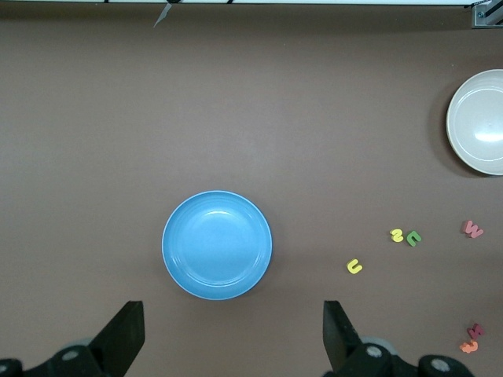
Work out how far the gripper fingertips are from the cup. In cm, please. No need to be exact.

cup not found

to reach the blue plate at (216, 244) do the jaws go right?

no

